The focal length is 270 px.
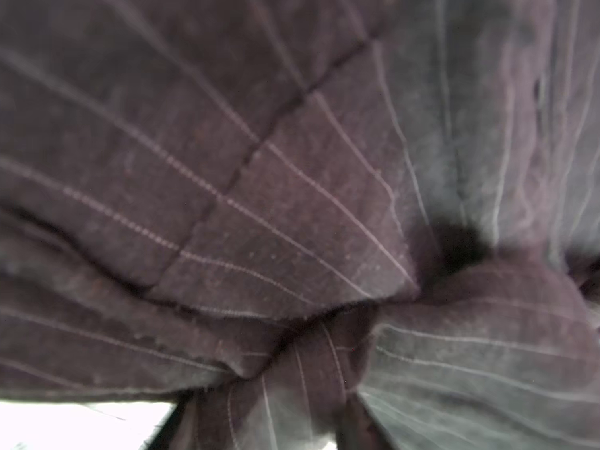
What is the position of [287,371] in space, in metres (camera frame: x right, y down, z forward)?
(-0.004, 0.041, 0.079)

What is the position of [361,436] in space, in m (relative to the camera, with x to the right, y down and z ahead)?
(0.015, 0.050, 0.068)

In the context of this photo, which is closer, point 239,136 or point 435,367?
point 239,136

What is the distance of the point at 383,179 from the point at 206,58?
0.041 m

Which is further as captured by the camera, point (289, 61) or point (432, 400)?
point (432, 400)

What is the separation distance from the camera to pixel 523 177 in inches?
2.76

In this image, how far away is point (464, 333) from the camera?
77 millimetres

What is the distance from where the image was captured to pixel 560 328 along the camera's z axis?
81 mm

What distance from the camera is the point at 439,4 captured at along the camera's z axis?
48mm

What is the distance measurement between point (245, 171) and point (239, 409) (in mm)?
67

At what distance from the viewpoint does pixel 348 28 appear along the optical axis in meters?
0.046

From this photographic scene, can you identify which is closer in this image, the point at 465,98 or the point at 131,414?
the point at 465,98

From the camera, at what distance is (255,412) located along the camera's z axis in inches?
3.00

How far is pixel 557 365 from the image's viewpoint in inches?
3.09

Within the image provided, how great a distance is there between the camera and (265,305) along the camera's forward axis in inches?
2.96

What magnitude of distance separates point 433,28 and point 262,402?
0.091 meters

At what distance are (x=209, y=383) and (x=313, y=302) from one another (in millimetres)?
39

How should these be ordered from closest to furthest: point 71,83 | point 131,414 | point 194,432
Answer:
point 71,83
point 194,432
point 131,414

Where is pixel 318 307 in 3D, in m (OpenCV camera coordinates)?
(0.005, 0.024, 0.082)

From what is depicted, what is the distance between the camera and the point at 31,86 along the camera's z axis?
36mm

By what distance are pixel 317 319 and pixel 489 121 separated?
0.210ft

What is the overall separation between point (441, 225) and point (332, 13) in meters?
0.059

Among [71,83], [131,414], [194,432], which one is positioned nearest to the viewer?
[71,83]
